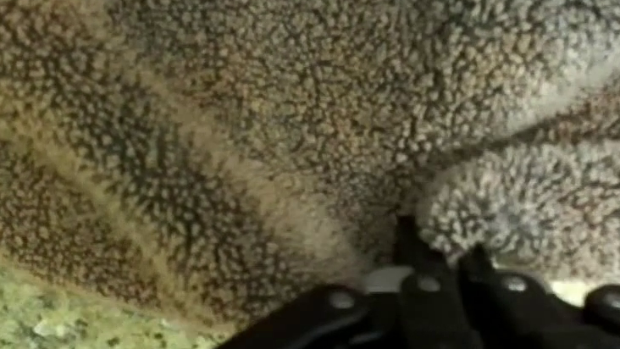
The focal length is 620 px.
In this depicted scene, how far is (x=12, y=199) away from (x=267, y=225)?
0.241 ft

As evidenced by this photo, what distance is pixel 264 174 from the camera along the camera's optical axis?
0.548 feet

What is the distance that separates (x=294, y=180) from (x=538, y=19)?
2.91 inches

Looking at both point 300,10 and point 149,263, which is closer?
point 300,10

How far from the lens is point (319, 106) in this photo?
0.162 meters

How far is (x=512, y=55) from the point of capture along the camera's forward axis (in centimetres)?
15.3

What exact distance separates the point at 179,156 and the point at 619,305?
111 mm

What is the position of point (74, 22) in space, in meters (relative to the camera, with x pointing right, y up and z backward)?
(-0.060, 0.039, -0.162)

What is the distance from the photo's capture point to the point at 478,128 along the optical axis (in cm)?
15.7

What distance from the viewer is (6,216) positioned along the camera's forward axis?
7.09 inches

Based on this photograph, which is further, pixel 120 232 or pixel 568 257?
pixel 120 232

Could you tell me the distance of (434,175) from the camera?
0.162 metres

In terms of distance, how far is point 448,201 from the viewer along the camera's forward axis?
0.511ft

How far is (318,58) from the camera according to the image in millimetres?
160

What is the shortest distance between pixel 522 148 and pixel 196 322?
4.08 inches

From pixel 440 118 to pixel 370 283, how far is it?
0.047 m

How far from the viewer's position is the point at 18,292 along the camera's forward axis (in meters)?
0.220

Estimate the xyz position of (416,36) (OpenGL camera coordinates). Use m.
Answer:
(0.027, 0.035, -0.156)

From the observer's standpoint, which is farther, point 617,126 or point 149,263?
point 149,263

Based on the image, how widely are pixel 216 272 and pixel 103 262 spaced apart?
0.114ft

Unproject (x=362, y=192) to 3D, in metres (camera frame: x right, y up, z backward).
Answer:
(0.014, -0.005, -0.165)
